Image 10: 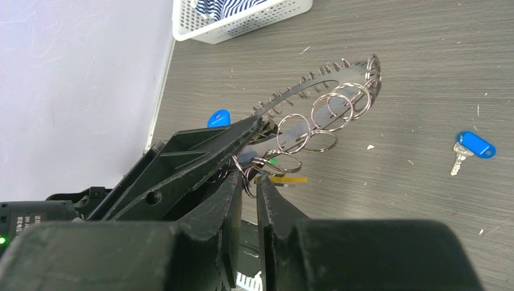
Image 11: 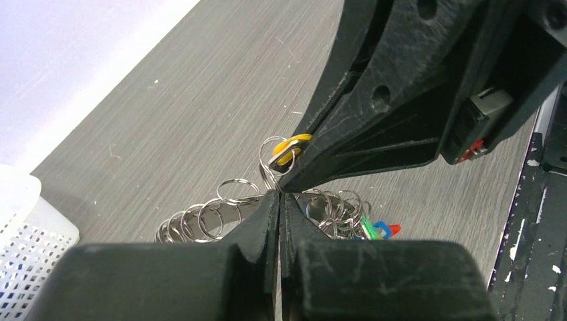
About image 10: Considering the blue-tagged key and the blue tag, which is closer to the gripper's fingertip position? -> blue tag
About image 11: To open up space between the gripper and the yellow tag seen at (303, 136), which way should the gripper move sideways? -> left
